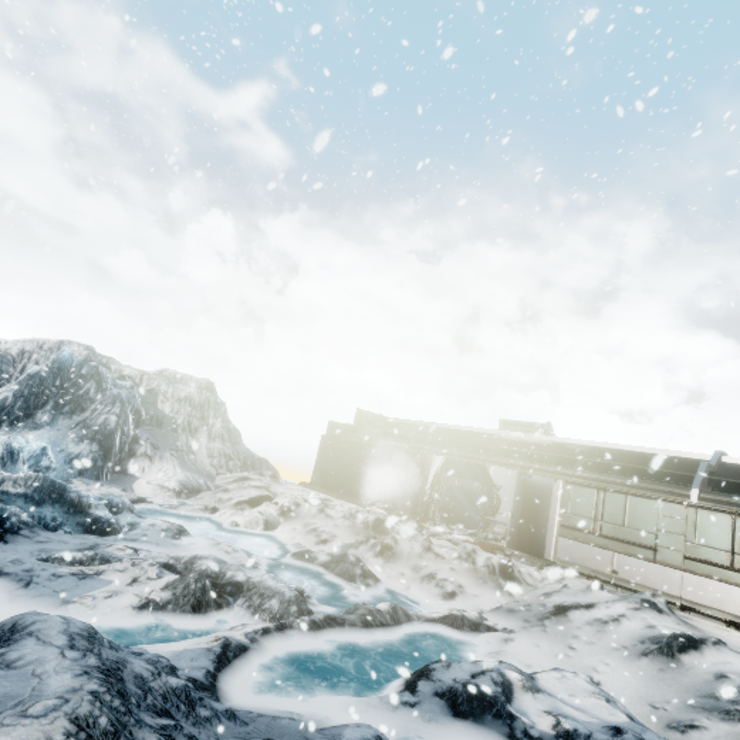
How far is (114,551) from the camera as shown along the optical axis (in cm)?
1002

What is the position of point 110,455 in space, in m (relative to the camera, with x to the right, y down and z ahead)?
(-10.88, 3.64, 19.94)

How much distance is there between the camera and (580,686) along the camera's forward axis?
7.90 m

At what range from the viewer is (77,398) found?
859 inches

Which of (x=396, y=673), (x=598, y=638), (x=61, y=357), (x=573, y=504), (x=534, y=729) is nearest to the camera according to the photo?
(x=534, y=729)

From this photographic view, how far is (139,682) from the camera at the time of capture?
13.1 ft

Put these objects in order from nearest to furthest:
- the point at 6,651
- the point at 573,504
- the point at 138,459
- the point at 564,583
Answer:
the point at 6,651
the point at 564,583
the point at 573,504
the point at 138,459

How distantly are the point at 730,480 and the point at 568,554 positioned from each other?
205 inches

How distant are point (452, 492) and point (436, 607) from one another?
57.9ft

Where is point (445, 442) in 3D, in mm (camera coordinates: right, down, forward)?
(4489, 4298, 26373)

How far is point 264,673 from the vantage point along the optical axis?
7010 mm

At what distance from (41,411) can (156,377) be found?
7088 mm

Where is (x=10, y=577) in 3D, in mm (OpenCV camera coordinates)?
(-6126, 3576, 8234)

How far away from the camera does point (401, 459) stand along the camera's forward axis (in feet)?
69.0

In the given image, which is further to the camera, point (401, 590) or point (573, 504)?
point (573, 504)

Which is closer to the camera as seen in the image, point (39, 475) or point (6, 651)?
point (6, 651)

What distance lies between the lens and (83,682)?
3238mm

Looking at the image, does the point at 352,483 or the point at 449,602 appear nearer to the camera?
the point at 449,602

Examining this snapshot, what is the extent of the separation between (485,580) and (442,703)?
656 centimetres

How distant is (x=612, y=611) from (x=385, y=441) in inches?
537

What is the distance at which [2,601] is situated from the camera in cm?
750

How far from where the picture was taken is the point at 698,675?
807cm

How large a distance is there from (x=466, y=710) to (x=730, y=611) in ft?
30.3
